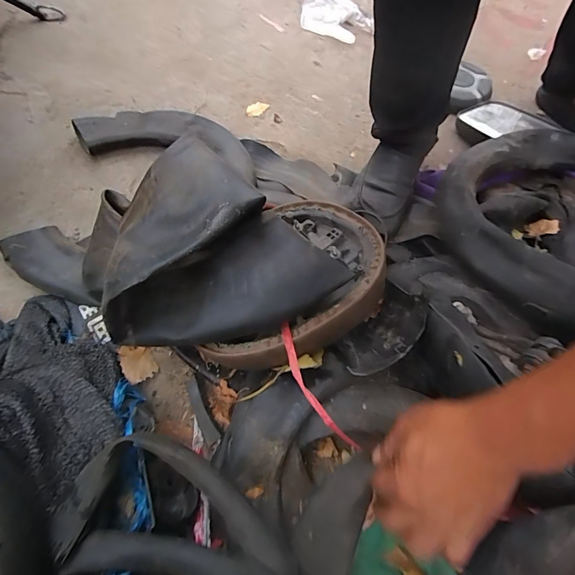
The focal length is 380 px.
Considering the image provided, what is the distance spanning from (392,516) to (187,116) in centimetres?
71.7

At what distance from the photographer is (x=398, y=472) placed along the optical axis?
1.004 ft

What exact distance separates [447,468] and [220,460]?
0.941 ft

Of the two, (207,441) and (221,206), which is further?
(207,441)

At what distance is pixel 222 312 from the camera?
441mm

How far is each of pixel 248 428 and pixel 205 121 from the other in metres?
0.560

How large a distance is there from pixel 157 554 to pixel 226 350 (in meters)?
0.213

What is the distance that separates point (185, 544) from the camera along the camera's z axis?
363 millimetres

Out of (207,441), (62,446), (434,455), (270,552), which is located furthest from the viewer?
(207,441)

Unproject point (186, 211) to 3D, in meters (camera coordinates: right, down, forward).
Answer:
(-0.106, -0.080, 0.405)

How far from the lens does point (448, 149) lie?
766mm

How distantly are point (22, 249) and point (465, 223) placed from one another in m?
0.661

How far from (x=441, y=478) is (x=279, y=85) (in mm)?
800

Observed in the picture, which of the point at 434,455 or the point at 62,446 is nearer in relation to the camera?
the point at 434,455

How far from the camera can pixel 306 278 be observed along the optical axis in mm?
433

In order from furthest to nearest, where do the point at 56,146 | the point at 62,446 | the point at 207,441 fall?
the point at 56,146 → the point at 207,441 → the point at 62,446

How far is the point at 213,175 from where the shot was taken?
1.357 ft

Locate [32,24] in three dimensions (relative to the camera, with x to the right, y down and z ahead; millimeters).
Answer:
(-617, -637, 933)

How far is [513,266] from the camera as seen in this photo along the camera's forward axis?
0.488 meters

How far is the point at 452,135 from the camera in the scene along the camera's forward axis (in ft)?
2.556

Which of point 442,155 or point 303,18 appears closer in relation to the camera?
point 442,155

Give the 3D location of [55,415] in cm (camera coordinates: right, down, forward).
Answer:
(-28.3, 15.6, 46.0)

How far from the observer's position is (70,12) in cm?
94.6
